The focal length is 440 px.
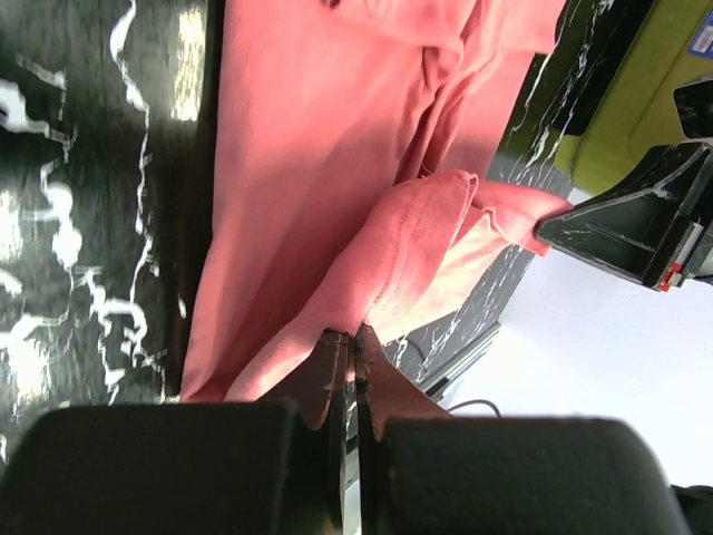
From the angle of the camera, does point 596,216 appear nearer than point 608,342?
Yes

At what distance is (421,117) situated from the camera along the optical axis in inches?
9.09

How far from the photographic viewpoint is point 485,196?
282 millimetres

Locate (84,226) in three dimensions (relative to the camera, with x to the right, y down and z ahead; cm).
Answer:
(-8.8, -1.4, 13.8)

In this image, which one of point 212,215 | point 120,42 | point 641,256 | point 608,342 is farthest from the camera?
point 608,342

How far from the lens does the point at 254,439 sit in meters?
0.03

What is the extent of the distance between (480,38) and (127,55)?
0.560 feet

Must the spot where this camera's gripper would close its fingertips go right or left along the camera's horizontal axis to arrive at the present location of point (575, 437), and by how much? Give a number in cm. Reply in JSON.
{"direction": "right", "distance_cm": 1.8}

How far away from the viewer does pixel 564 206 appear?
1.009 feet

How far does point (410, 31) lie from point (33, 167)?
0.14m

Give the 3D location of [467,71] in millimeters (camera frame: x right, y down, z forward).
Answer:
(58, -105, 227)

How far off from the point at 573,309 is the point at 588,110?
414 millimetres

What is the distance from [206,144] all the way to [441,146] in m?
0.14

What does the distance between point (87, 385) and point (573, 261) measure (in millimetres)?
740

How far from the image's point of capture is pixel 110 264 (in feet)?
0.50

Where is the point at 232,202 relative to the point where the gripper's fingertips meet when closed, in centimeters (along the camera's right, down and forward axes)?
(-4.7, -4.6, 2.0)

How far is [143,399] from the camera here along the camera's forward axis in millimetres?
204

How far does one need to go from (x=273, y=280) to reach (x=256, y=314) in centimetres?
2.1

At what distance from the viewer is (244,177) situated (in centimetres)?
16.7

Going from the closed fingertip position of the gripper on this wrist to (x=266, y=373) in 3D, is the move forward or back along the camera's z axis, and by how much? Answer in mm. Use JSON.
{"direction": "forward", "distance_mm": 26}

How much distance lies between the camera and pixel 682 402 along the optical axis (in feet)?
2.27

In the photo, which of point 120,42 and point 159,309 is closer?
point 120,42

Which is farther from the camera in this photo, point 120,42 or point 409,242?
point 409,242

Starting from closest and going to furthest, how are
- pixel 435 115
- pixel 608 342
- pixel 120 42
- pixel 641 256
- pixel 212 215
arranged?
pixel 120 42
pixel 212 215
pixel 435 115
pixel 641 256
pixel 608 342

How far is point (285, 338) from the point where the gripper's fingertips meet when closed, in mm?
33

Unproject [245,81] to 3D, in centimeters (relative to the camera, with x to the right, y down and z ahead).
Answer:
(-3.8, -6.4, 14.5)

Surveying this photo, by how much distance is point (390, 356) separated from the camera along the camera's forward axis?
447mm
